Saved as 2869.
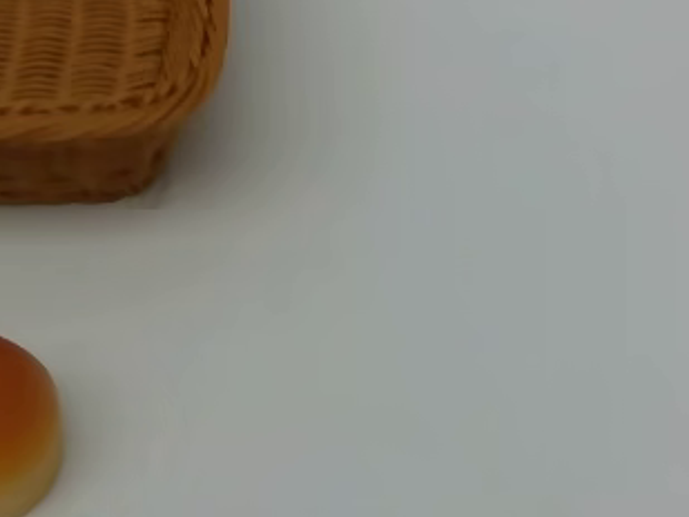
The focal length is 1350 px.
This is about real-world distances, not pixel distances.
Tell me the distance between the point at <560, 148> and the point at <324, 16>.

around 134 millimetres

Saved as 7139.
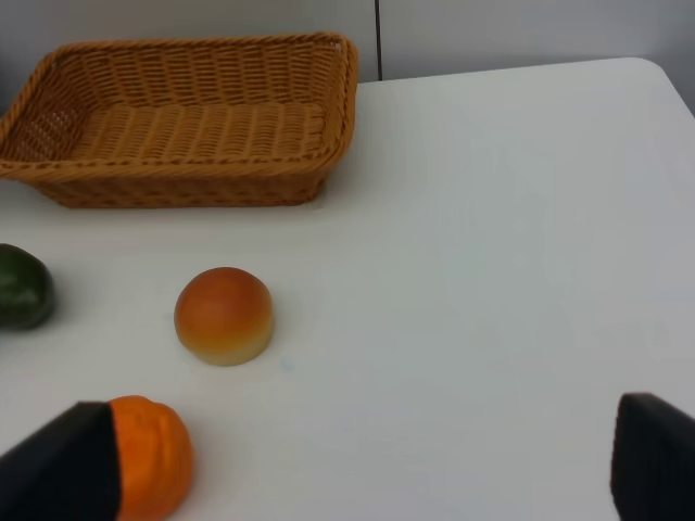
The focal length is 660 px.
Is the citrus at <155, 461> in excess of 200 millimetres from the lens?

yes

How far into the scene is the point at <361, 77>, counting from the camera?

around 696 millimetres

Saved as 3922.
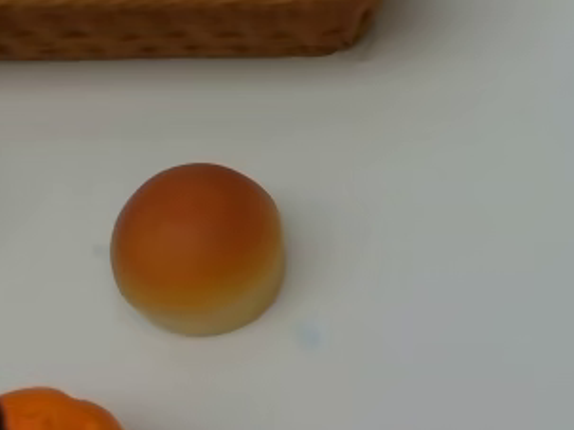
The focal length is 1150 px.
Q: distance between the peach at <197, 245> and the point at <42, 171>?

around 130 millimetres

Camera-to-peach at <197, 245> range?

around 427 millimetres

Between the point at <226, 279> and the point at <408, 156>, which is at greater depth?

the point at <408, 156>

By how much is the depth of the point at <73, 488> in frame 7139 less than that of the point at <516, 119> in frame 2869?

484 millimetres

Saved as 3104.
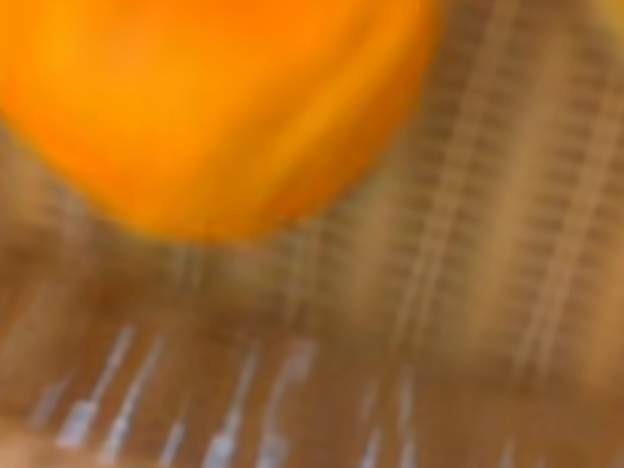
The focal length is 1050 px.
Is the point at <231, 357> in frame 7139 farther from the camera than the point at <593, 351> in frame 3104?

yes

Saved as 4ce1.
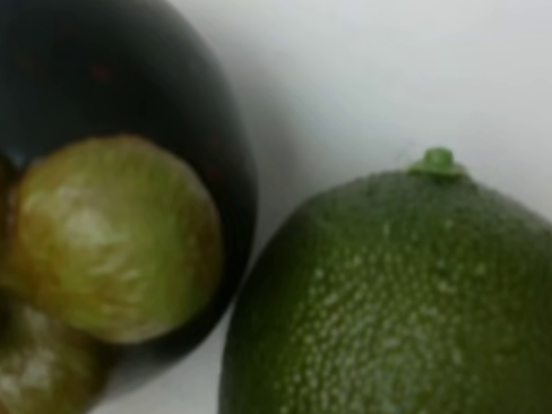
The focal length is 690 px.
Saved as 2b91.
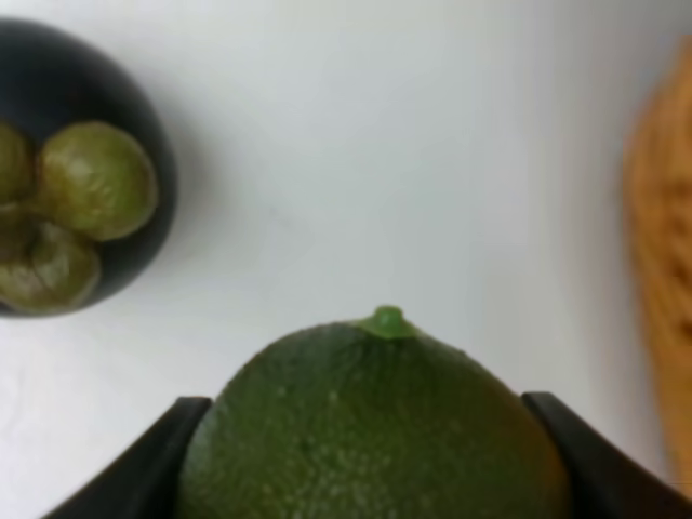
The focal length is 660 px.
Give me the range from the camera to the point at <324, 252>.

around 203 millimetres

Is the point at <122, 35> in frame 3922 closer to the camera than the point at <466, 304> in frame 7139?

no

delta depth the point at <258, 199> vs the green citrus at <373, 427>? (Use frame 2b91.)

around 110 millimetres

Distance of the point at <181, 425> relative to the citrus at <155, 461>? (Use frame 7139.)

around 34 millimetres

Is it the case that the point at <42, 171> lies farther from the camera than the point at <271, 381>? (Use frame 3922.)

yes

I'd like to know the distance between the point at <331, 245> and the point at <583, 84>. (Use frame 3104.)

around 64 millimetres

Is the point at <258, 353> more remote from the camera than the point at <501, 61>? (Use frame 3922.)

no

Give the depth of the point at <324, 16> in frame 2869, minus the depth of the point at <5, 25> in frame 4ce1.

553 millimetres

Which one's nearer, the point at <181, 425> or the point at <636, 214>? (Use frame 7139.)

the point at <181, 425>

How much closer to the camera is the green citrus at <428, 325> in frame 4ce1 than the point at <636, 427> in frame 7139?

39 millimetres

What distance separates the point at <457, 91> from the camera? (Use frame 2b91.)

around 196 millimetres

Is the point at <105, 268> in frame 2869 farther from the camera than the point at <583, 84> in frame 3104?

yes

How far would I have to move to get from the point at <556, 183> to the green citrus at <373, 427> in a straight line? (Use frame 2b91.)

around 151 millimetres

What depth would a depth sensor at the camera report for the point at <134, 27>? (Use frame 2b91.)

around 177 millimetres

